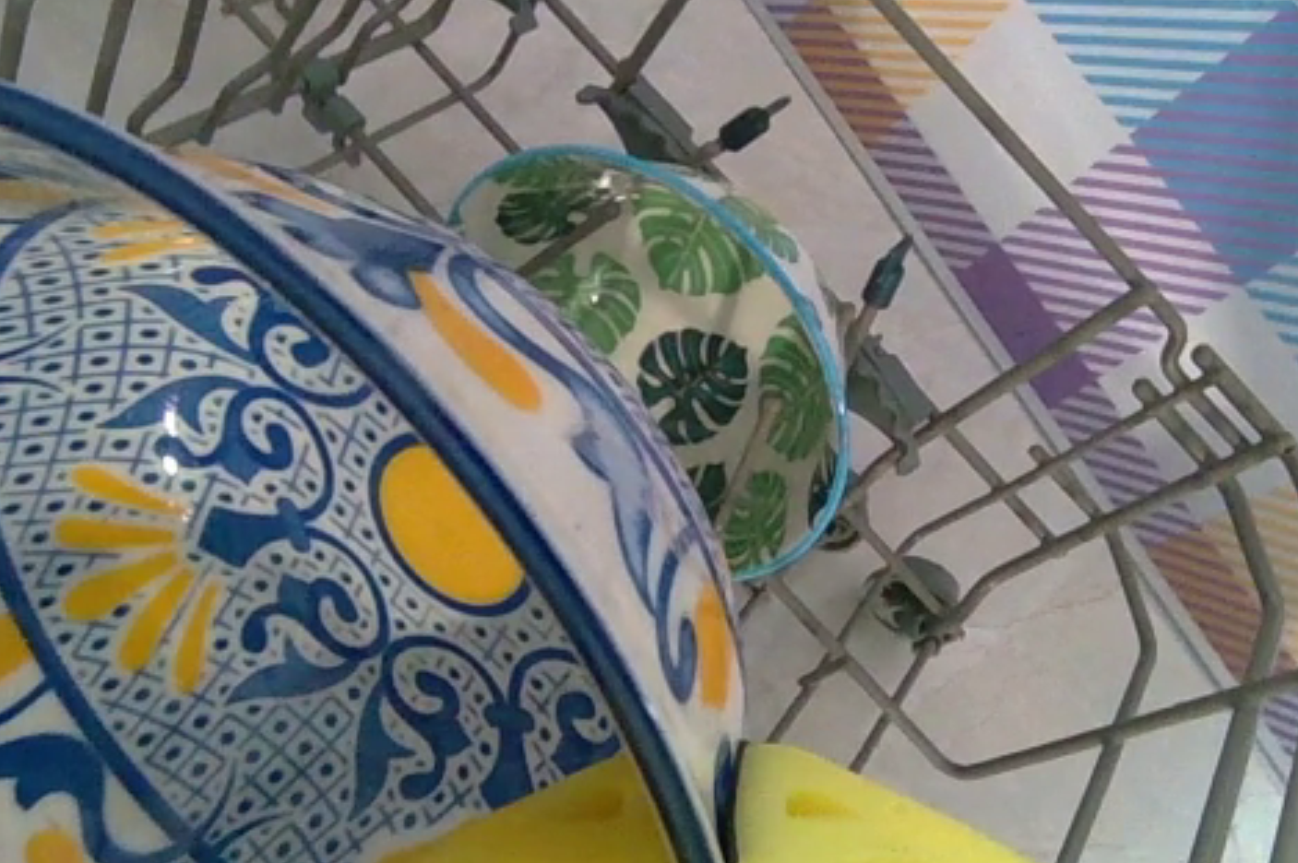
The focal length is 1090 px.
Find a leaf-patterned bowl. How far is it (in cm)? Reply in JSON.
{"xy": [682, 280], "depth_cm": 30.6}
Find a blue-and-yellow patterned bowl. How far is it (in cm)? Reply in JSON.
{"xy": [256, 549], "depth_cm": 14.5}
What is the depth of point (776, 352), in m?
0.300
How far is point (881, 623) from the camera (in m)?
0.389
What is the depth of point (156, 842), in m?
0.139
